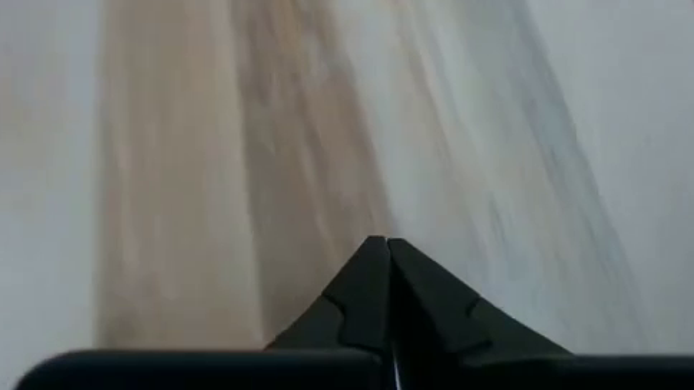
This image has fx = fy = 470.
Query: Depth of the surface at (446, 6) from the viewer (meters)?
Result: 0.138 meters.
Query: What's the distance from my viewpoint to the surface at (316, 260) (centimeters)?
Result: 12.0 centimeters.
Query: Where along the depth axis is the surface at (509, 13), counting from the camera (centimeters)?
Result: 13.4 centimeters.
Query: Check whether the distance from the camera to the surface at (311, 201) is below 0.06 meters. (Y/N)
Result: N.
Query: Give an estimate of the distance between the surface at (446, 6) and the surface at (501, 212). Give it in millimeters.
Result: 65 millimeters.
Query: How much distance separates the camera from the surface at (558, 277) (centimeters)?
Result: 11.2 centimeters.
